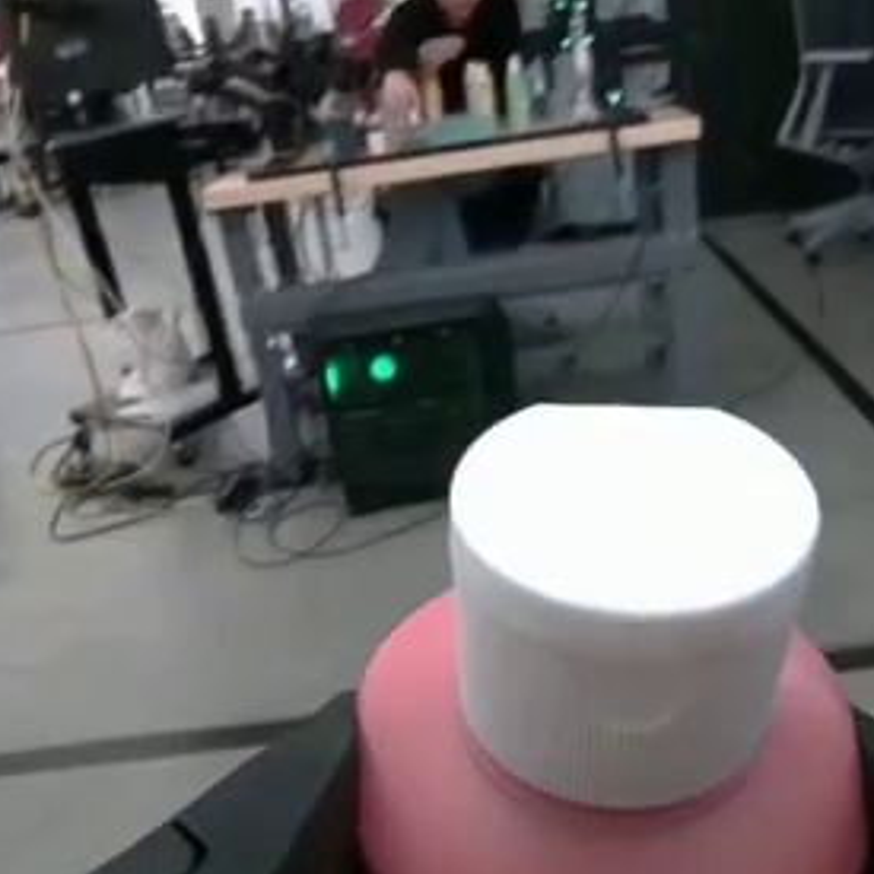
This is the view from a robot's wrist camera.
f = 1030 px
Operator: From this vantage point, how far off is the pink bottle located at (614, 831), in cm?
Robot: The pink bottle located at (614, 831) sits about 8.2 cm away.
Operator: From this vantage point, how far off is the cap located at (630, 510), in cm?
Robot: The cap located at (630, 510) sits about 7.6 cm away.
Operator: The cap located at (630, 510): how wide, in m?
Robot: I'd estimate 0.024 m.
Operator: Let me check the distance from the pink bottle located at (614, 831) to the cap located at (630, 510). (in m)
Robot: Around 0.026 m.
